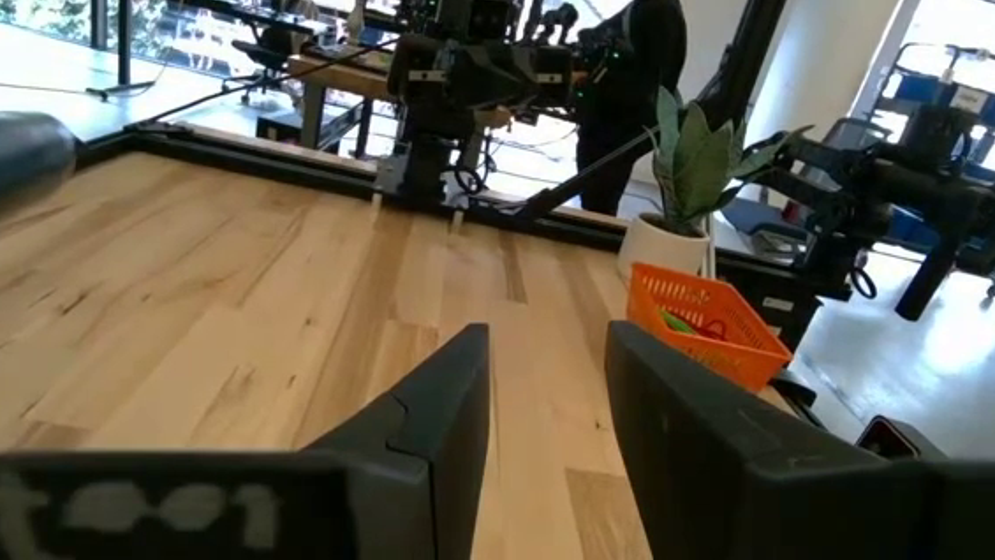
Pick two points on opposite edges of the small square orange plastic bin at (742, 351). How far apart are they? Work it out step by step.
Physical span ≈ 16.2 cm
Edges: (632, 276), (785, 364)
Span in the image = √((785 - 632)² + (364 - 276)²) = 177 px
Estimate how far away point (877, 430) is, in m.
0.409
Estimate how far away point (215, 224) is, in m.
0.567
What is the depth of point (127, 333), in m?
0.378
